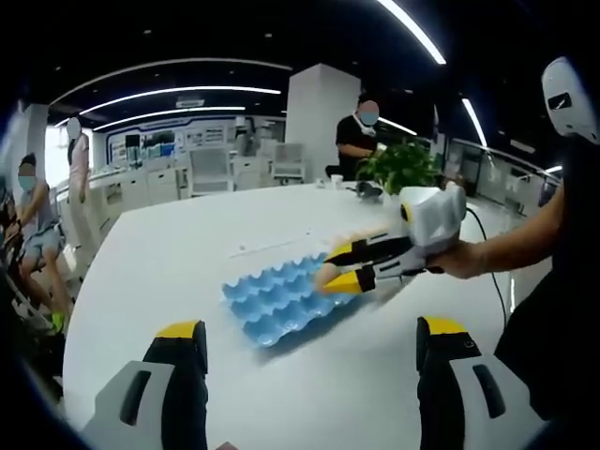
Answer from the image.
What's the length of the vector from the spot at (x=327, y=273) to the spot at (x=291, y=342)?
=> 12.0 centimeters
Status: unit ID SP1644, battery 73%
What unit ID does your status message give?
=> The unit ID is SP1644.
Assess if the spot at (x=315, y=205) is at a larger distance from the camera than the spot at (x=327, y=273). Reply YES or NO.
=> YES
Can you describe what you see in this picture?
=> I see a white table in an office-like room with a blue bumpy tray on it, a person on the right holding a white and black gripper with yellow tips over the tray, and other people in the background.
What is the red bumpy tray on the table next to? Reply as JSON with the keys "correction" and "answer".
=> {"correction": "The bumpy tray is blue, not red.", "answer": "It is next to a hand-held gripper with yellow tips."}
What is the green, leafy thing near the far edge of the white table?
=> It is a plant.
